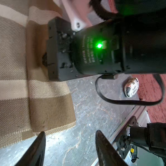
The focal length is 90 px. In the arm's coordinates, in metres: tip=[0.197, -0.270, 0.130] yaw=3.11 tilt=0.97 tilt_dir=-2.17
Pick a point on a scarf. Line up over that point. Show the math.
Scarf: at (3, 57)
Going straight down, the gripper lands at: (37, 125)
Error right in the picture ≈ -0.070 m
Error up in the picture ≈ 0.110 m
Picture right, in the arm's axes = (cos(yaw), sin(yaw)) = (cos(3.11), sin(3.11)) = (-1.000, 0.032)
Picture up, in the arm's axes = (-sin(yaw), cos(yaw)) = (-0.032, -1.000)
Move = error right * picture right + error up * picture up = -0.070 * (-1.000, 0.032) + 0.110 * (-0.032, -1.000) = (0.066, -0.112) m
Target = tip + move = (0.197, -0.270) + (0.066, -0.112) = (0.263, -0.382) m
Length of the move = sqrt(0.066^2 + (-0.112)^2) = 0.130 m
Lined up to begin with (within 0.02 m)? 0.130 >= 0.02, so no
